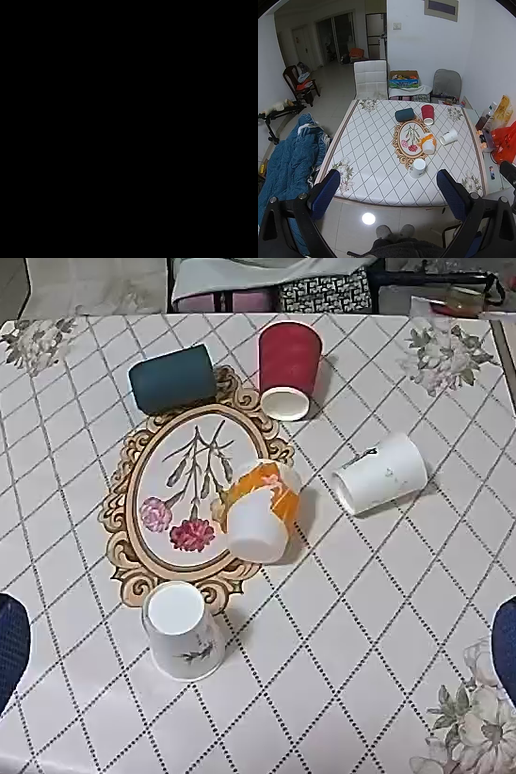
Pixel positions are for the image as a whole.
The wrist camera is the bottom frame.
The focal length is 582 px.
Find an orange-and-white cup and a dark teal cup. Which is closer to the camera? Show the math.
Orange-and-white cup: pixel (261, 509), depth: about 56.5 cm
Dark teal cup: pixel (171, 378), depth: about 72.1 cm
Depths: 56.5 < 72.1
Closer: orange-and-white cup
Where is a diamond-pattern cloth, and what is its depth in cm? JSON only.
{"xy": [358, 691], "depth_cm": 49.4}
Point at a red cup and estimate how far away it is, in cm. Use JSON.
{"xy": [289, 368], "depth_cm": 71.2}
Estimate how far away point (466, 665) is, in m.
0.502
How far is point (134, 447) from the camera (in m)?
0.715
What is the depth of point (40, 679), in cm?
50.9
